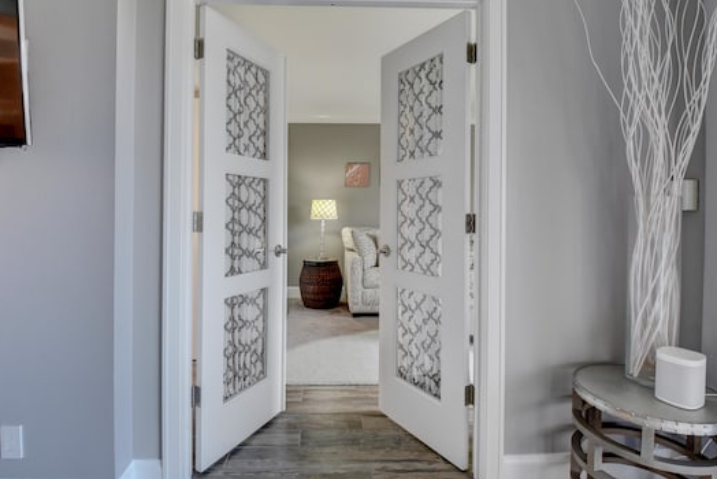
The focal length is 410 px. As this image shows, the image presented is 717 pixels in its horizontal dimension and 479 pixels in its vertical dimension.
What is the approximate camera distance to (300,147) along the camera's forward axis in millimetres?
5445

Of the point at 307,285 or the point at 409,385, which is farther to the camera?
the point at 307,285

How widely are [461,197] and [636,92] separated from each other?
0.71m

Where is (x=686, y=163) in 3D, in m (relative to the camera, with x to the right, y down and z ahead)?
(1.12, -0.26, 1.47)

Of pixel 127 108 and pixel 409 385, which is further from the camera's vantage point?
pixel 409 385

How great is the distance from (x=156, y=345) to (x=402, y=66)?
1765 millimetres

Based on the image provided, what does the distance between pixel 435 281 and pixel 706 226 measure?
3.36 ft

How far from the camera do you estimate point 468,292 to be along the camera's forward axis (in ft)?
6.01

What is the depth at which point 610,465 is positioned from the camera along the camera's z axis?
70.8 inches

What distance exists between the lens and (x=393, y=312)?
2.25 meters

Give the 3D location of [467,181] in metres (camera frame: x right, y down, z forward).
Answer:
(0.46, -0.25, 1.79)

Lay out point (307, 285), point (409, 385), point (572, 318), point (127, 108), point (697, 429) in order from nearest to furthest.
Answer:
1. point (697, 429)
2. point (127, 108)
3. point (572, 318)
4. point (409, 385)
5. point (307, 285)

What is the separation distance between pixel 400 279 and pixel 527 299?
640 mm

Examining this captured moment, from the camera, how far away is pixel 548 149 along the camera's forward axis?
1.72 m

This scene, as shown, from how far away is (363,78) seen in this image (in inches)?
150

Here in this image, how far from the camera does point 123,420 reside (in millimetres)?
1566

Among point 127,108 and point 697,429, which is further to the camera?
point 127,108

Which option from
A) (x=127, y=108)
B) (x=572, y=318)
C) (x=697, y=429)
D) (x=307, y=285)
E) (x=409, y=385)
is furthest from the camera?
(x=307, y=285)

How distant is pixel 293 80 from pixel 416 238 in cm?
245

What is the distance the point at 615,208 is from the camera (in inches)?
69.1

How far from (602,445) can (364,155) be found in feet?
14.9

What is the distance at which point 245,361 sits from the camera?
82.2 inches

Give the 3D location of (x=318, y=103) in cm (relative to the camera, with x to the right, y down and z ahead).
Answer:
(-48, -159, 465)
